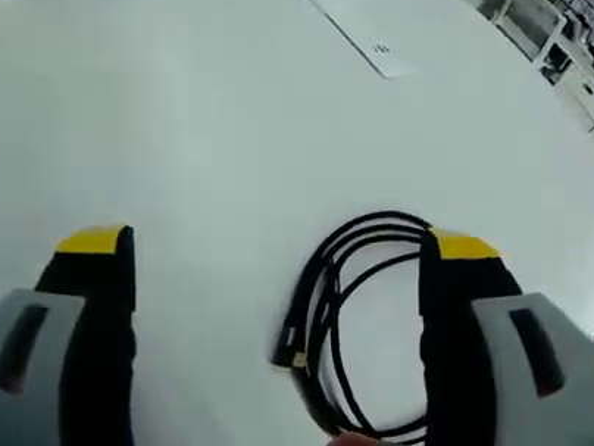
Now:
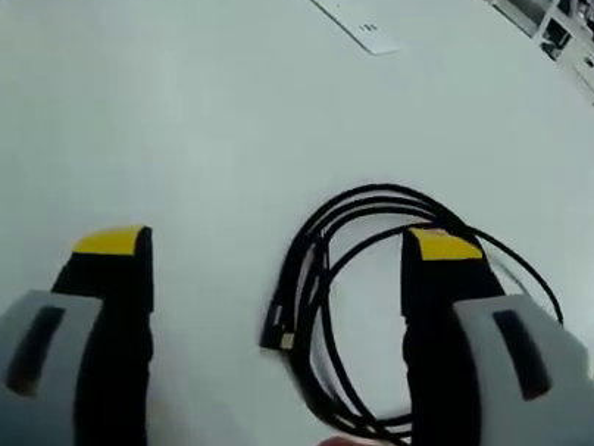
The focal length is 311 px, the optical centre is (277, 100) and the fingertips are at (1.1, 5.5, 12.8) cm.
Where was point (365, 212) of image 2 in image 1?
[376, 239]
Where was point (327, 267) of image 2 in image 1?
[338, 291]
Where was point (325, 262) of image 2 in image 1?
[336, 286]
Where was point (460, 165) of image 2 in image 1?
[464, 195]
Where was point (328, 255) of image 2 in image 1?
[339, 280]
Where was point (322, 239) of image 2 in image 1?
[334, 264]
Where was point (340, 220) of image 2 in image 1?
[352, 245]
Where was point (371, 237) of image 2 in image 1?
[381, 263]
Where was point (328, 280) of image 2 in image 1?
[338, 303]
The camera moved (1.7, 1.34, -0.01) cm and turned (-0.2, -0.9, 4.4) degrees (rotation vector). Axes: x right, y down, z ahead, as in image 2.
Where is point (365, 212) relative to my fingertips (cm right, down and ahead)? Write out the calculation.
Match in image 1: (376, 239)
Lens distortion: too large to triangulate
Depth: about 17.1 cm
Right of the camera: about 5.2 cm
Down from the camera: about 6.7 cm
Offset = (right, down, depth) - fingertips = (5.2, 6.7, 17.1) - (1.1, 5.5, 12.8) = (4.1, 1.2, 4.3) cm
Between the fingers? no
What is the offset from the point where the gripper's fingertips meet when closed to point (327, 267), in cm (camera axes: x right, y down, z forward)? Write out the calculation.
Match in image 1: (338, 291)
Lens distortion: too large to triangulate
Depth: about 14.1 cm
Right of the camera: about 2.5 cm
Down from the camera: about 8.5 cm
Offset = (right, down, depth) - fingertips = (2.5, 8.5, 14.1) - (1.1, 5.5, 12.8) = (1.4, 3.0, 1.3) cm
Between the fingers? no
